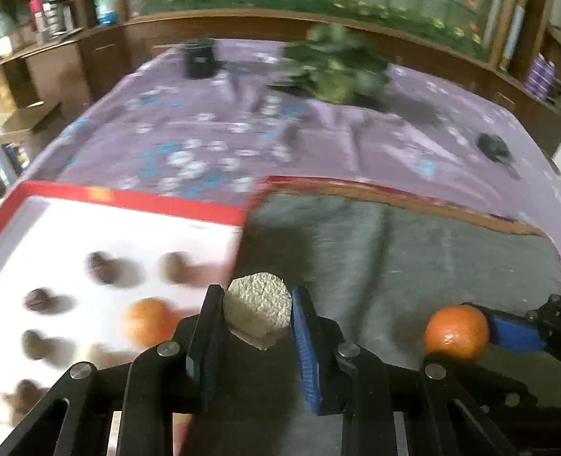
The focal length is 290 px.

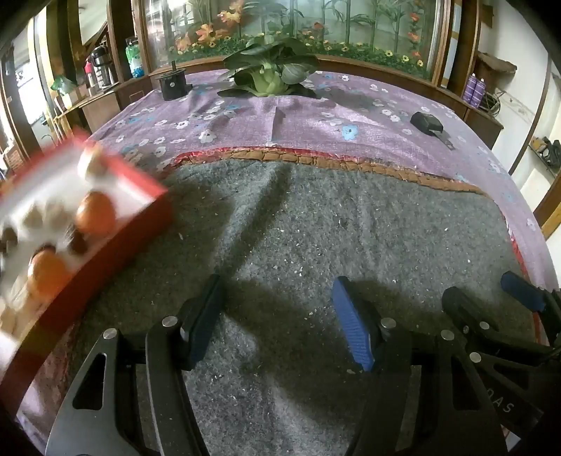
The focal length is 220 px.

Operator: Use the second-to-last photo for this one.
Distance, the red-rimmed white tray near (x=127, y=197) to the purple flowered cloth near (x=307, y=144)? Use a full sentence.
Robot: The red-rimmed white tray near (x=127, y=197) and the purple flowered cloth near (x=307, y=144) are 20.4 cm apart.
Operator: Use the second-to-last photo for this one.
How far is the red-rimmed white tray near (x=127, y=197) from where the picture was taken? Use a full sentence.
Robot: The camera's distance to the red-rimmed white tray near (x=127, y=197) comes out to 22.0 cm.
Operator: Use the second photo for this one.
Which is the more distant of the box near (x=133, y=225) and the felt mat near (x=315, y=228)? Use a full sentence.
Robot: Comparing how far the box near (x=133, y=225) and the felt mat near (x=315, y=228) are from the camera, the farther is the felt mat.
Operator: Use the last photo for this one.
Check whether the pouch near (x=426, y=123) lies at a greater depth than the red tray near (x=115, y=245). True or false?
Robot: True.
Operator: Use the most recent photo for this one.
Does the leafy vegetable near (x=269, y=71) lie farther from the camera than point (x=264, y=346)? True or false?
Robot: True.
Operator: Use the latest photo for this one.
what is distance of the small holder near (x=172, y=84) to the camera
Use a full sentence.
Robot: The z-distance from the camera to the small holder near (x=172, y=84) is 34.3 cm.
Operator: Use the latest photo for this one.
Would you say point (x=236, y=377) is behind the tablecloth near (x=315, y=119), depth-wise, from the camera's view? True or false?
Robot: False.
